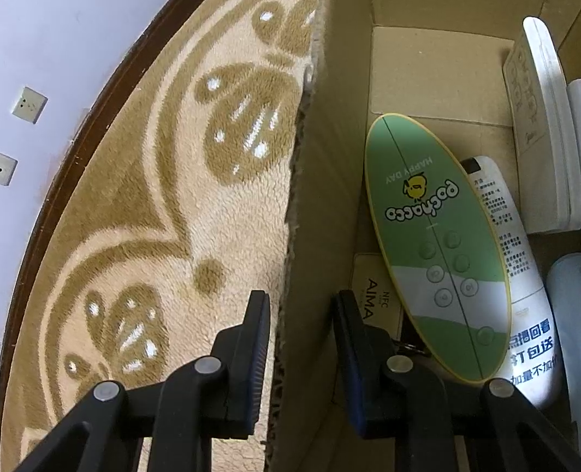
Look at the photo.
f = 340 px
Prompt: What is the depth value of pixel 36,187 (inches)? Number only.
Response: 32.2

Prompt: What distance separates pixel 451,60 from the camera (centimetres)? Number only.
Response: 16.6

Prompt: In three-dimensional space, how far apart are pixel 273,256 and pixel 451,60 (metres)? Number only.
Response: 0.159

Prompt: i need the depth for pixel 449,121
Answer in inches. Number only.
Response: 6.4

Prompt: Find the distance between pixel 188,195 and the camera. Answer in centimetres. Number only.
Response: 22.9

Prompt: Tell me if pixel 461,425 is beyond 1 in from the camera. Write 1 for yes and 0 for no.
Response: 1

